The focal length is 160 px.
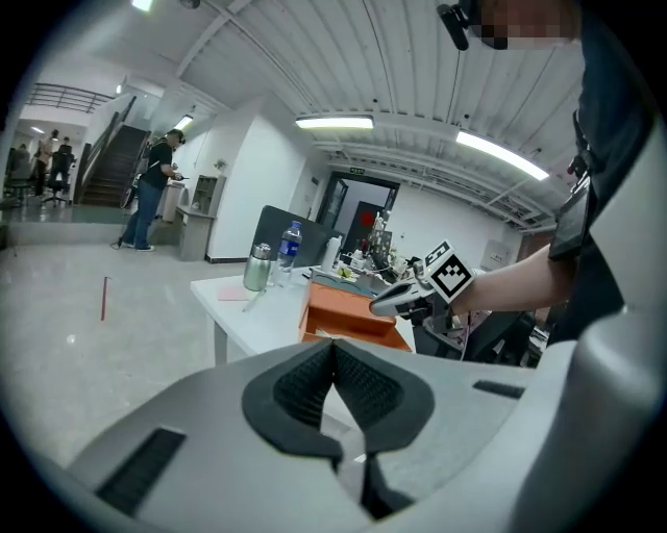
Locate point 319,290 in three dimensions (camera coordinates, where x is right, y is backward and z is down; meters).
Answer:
(-0.037, -0.438, 0.077)

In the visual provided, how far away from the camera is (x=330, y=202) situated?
4.288m

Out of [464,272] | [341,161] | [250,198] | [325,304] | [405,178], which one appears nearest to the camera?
[464,272]

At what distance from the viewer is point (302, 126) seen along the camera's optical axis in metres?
2.026

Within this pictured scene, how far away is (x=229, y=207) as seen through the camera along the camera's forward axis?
6.897 ft

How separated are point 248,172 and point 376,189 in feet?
9.980

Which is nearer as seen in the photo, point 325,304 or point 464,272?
point 464,272

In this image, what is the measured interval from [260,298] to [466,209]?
428.5 centimetres

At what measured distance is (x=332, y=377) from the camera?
0.098 metres

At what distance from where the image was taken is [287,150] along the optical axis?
8.544 ft

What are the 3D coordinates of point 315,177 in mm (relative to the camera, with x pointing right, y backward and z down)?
(-453, -3787, -2251)

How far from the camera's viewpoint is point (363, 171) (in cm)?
343.4

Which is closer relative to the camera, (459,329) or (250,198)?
(459,329)

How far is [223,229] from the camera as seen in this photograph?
214.2 centimetres

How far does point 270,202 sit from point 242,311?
297.3 centimetres

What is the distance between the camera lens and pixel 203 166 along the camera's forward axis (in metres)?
2.072

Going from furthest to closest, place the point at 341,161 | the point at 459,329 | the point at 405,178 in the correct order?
the point at 341,161 > the point at 405,178 > the point at 459,329

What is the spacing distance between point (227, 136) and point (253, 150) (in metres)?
0.610

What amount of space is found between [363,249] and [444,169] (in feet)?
7.789

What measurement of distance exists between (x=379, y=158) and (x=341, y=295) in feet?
12.494

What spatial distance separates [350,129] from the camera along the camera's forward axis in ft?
8.120

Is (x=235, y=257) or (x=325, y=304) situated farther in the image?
(x=235, y=257)

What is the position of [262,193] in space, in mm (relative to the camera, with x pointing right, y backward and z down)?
(-1266, -2551, -1270)
